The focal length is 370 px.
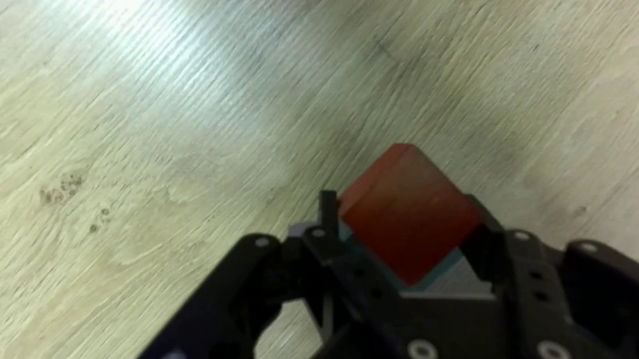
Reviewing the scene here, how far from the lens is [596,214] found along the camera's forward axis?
0.25 metres

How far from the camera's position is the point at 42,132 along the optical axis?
205 mm

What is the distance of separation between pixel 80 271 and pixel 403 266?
19.0 cm

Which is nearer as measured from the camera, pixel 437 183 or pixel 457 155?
pixel 437 183

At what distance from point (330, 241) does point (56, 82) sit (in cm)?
18.7

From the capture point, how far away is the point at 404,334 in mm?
73

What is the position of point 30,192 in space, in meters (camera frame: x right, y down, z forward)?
(-0.165, 0.007, 0.208)

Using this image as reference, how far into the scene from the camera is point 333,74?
0.22 metres

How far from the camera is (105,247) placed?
0.22m

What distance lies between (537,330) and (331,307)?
51 millimetres

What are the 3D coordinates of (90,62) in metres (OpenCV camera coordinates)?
(-0.129, -0.066, 0.204)

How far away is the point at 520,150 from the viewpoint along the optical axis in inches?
9.49

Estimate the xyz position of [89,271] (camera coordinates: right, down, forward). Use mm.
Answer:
(-138, 54, 218)

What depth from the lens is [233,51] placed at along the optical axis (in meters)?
0.21

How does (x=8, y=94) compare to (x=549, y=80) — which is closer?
(x=8, y=94)

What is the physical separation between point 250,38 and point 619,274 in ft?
0.65

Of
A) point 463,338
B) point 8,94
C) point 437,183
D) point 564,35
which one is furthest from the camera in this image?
point 564,35

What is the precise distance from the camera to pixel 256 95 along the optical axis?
217mm

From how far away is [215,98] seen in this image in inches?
8.43

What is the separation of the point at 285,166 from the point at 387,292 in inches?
5.70

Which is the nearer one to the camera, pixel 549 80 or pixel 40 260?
pixel 40 260

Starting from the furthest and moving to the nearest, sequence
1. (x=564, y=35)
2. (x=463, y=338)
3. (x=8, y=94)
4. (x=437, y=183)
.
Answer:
(x=564, y=35) → (x=8, y=94) → (x=437, y=183) → (x=463, y=338)

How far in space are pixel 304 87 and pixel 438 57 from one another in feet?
0.28
